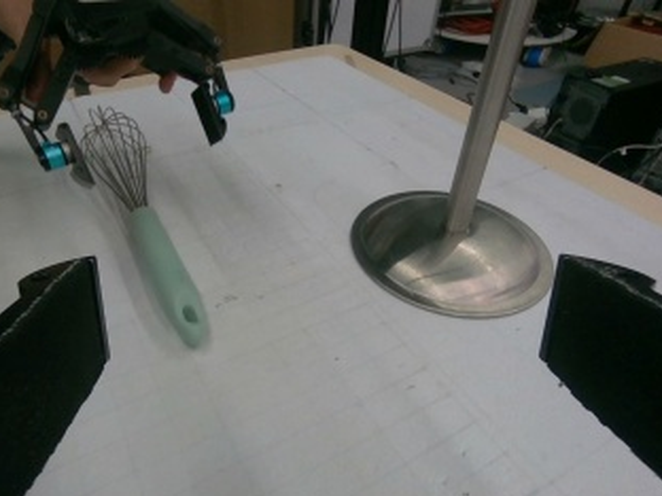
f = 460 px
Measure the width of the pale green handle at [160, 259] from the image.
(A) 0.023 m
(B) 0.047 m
A
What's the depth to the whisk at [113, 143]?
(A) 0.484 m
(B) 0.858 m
A
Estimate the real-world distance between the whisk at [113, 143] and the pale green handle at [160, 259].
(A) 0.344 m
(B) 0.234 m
B
